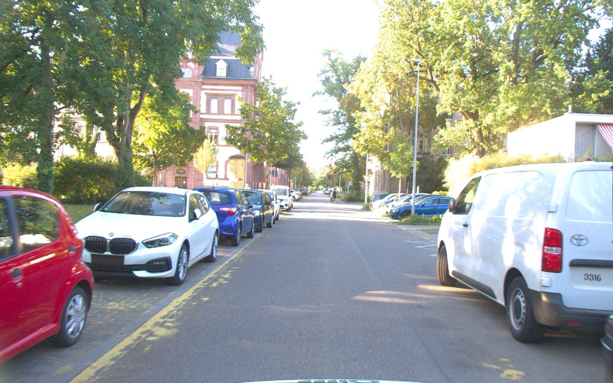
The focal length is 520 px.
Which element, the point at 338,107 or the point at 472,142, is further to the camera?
the point at 338,107

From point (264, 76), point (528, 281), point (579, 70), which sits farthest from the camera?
point (579, 70)

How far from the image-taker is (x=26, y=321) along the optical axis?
390 centimetres

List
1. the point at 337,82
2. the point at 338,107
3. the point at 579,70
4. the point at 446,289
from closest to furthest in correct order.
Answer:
the point at 446,289, the point at 579,70, the point at 338,107, the point at 337,82

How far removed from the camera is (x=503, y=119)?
39616mm

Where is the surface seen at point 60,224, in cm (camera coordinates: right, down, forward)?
(-226, 31, 465)

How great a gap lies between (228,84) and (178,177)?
13803 mm

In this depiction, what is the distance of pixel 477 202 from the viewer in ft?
24.0

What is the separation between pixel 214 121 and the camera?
230 ft

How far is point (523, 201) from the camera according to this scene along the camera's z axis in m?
5.83

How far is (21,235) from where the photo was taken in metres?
4.05

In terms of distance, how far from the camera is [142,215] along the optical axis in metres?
8.51

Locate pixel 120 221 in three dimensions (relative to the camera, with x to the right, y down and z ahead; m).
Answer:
(-2.97, 0.48, 8.02)

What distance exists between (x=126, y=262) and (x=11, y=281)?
355 cm

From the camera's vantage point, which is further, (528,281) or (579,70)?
(579,70)

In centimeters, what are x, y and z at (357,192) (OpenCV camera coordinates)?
(680, 56, 7606)

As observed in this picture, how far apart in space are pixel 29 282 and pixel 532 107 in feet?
135

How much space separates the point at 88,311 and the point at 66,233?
32.8 inches

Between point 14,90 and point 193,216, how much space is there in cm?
981

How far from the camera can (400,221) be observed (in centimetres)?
2667

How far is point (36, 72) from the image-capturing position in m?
14.7

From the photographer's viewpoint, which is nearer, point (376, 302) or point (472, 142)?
point (376, 302)

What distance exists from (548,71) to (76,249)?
1661 inches
